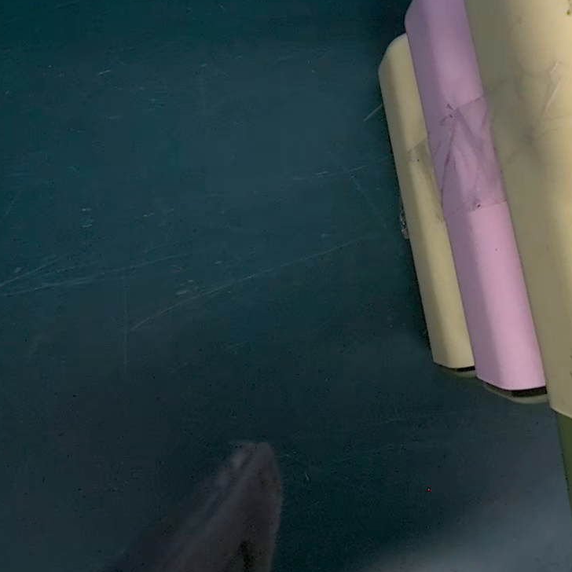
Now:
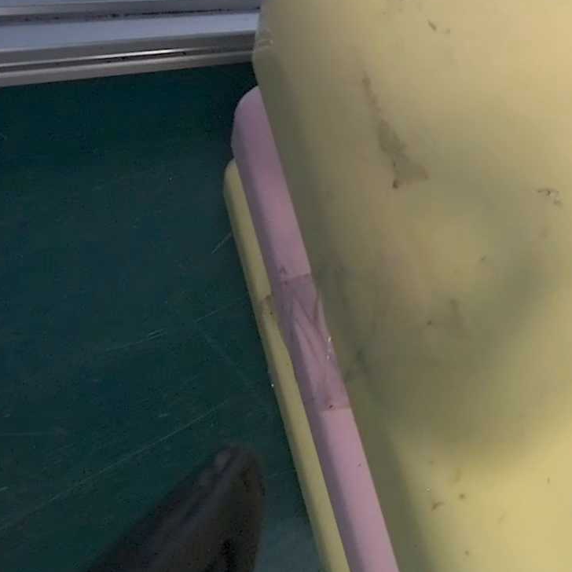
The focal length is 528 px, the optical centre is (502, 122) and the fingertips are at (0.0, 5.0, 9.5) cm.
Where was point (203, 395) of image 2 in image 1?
[352, 227]
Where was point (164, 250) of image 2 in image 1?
[331, 111]
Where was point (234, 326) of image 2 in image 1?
[377, 180]
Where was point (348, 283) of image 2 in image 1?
[526, 81]
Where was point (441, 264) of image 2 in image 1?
out of view
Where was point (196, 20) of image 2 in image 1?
out of view
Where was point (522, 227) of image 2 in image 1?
out of view
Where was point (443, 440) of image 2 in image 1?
out of view
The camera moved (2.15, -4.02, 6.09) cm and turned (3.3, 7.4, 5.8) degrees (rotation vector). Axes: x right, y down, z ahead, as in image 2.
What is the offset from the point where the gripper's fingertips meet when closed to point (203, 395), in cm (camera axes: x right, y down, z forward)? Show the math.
In image 1: (352, 227)
Lens distortion: small, but non-square pixels can throw off triangulation
Depth: about 27.3 cm
Right of the camera: about -15.5 cm
Down from the camera: about 13.2 cm
From the fingertips = (right, down, depth) - fingertips = (-15.5, 13.2, 27.3) - (0.0, 5.0, 9.5) = (-15.5, 8.2, 17.8) cm
Would closing now pinch that exact spot? no
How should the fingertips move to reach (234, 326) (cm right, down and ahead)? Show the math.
In image 1: (377, 180)
Lens distortion: small, but non-square pixels can throw off triangulation
Depth: about 28.9 cm
Right of the camera: about -14.7 cm
Down from the camera: about 10.4 cm
From the fingertips = (right, down, depth) - fingertips = (-14.7, 10.4, 28.9) - (0.0, 5.0, 9.5) = (-14.7, 5.4, 19.4) cm
Would closing now pinch that exact spot? no
